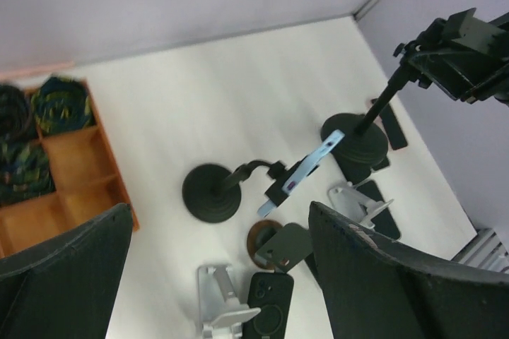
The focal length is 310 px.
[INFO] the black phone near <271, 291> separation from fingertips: 0.401 m.
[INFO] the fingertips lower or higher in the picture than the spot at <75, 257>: Higher.
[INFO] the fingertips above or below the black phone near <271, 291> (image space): Above.
